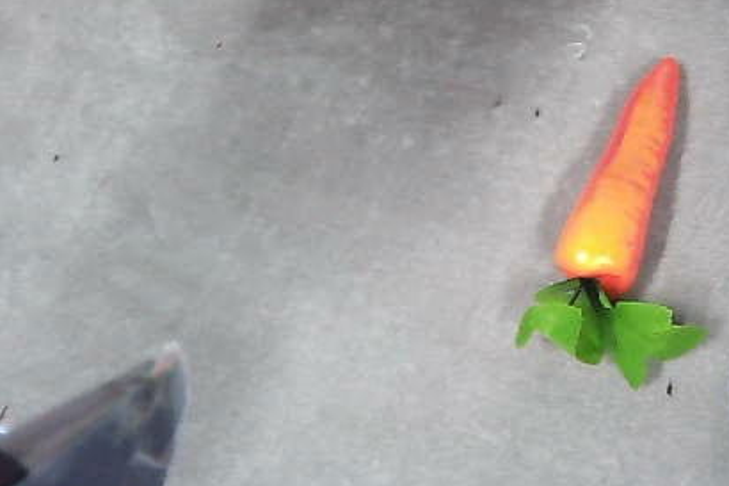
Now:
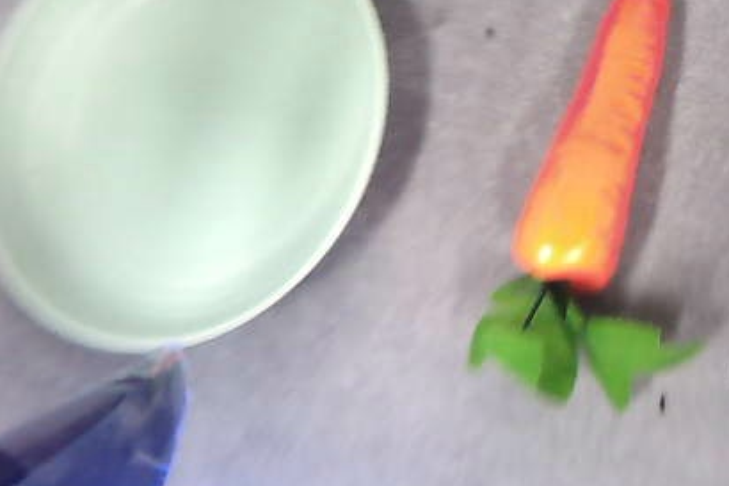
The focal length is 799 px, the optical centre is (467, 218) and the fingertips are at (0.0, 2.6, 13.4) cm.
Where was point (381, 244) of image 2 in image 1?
[443, 265]
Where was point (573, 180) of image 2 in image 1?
[605, 204]
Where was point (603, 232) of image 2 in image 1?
[627, 243]
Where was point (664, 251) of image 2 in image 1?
[671, 274]
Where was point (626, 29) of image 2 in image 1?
[646, 106]
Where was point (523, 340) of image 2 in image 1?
[567, 311]
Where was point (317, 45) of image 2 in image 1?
[397, 118]
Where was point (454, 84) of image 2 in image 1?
[507, 148]
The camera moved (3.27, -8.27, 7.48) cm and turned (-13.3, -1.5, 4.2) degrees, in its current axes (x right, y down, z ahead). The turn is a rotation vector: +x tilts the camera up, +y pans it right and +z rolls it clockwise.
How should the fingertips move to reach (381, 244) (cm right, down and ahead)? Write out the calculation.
In image 1: (443, 265)
Lens distortion: small
With the camera's turn undone = (443, 265) rotated by (13.3, 1.5, -4.2) degrees = (460, 79)
Parallax in y = 79 − 244 = -165 px
Pixels from centre = 79 − 218 = -139 px
Depth = (focal length × move down − pixels from centre × move ahead) ÷ parallax = (799 × (-8.27) − (-139) × 7.48) ÷ (-165) = (-6607.73 − (-1039.72)) ÷ (-165) = -5568.01 ÷ (-165) = 33.7 cm
Right of the camera = (x − centre x) × depth ÷ focal length = (381 − 467) × 33.7 ÷ 799 = -3.6 cm
Down from the camera = (y − centre y) × depth ÷ focal length = (244 − 218) × 33.7 ÷ 799 = 1.1 cm
From the fingertips = (right, down, depth) − fingertips = (-3.6, 1.1, 33.7) − (0.0, 2.6, 13.4) = (-3.6, -1.5, 20.3) cm
Would the fingertips close on that exact spot? no
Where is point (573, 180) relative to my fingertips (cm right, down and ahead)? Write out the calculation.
In image 1: (605, 204)
Lens distortion: small
With the camera's turn undone = (605, 204) rotated by (13.3, 1.5, -4.2) degrees = (623, 2)
Parallax in y = 2 − 180 = -178 px
Pixels from centre = 2 − 218 = -216 px
Depth = (focal length × move down − pixels from centre × move ahead) ÷ parallax = (799 × (-8.27) − (-216) × 7.48) ÷ (-178) = (-6607.73 − (-1615.68)) ÷ (-178) = -4992.05 ÷ (-178) = 28.0 cm
Right of the camera = (x − centre x) × depth ÷ focal length = (573 − 467) × 28.0 ÷ 799 = 3.7 cm
Down from the camera = (y − centre y) × depth ÷ focal length = (180 − 218) × 28.0 ÷ 799 = -1.3 cm
From the fingertips = (right, down, depth) − fingertips = (3.7, -1.3, 28.0) − (0.0, 2.6, 13.4) = (3.7, -3.9, 14.6) cm
Would the fingertips close on that exact spot? no
